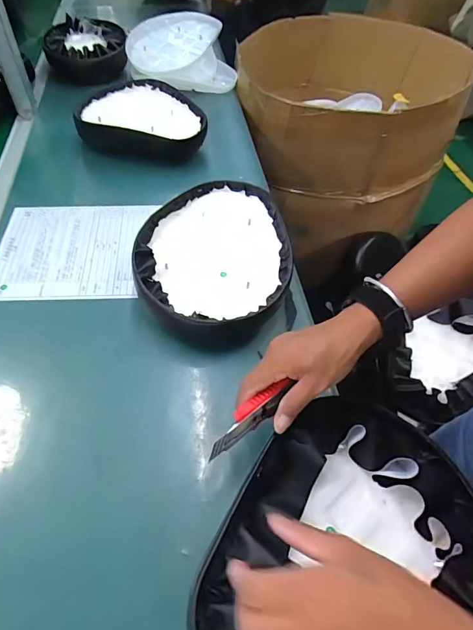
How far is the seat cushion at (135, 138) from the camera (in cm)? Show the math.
Edges: (73, 114), (206, 134)
Physical span ≈ 28.8 cm
Apparent span = √((206 − 73)² + (134 − 114)²) = 134 px
Focal length ≈ 390 px
Distance = focal length × physical span ÷ apparent span = 390 × 28.8 ÷ 134 = 83.8 cm
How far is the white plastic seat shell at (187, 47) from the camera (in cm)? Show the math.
Edges: (129, 70), (235, 71)
Physical span ≈ 27.3 cm
Apparent span = √((235 − 129)² + (71 − 70)²) = 106 px
Distance = focal length × physical span ÷ apparent span = 390 × 27.3 ÷ 106 = 100.4 cm
